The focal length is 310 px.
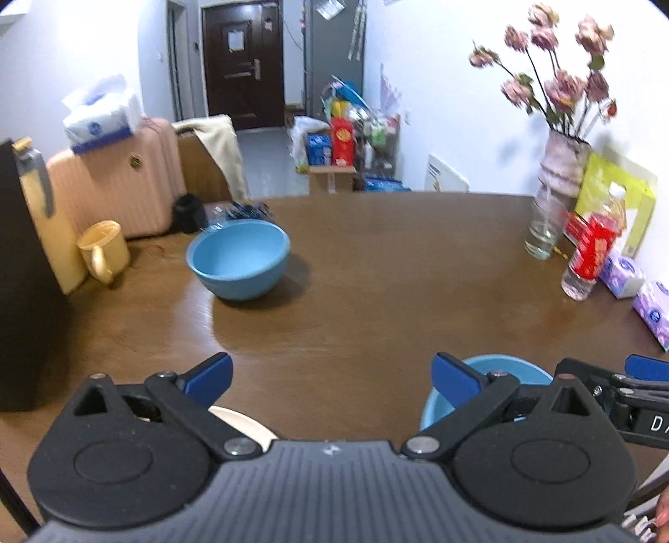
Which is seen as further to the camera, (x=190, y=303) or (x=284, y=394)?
(x=190, y=303)

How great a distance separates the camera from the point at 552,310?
44.1cm

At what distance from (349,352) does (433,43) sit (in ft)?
5.541

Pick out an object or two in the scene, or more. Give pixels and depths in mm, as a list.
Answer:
- yellow mug (103,250): 460 mm
- pink suitcase (113,179): 490 mm
- cream plate (243,422): 272 mm
- flower vase (560,175): 599 mm

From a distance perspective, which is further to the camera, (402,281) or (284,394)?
(402,281)

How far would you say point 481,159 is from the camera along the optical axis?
1134 mm

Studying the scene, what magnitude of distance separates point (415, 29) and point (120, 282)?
197.4 centimetres

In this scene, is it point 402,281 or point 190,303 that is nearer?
point 190,303

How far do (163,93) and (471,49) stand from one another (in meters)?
2.991

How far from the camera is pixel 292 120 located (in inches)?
165.96

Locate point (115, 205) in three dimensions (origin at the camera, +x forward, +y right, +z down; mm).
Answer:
(523, -457, -152)

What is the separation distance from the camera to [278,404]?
1.084 ft

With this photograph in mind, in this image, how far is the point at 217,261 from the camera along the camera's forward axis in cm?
48.6

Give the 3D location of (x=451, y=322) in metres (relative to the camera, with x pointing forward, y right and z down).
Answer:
(0.429, 0.170, 0.064)

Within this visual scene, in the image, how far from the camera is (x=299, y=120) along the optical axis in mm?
2166

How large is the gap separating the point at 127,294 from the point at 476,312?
22.95 inches

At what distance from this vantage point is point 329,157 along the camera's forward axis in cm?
198.3

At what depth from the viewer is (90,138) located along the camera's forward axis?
404mm
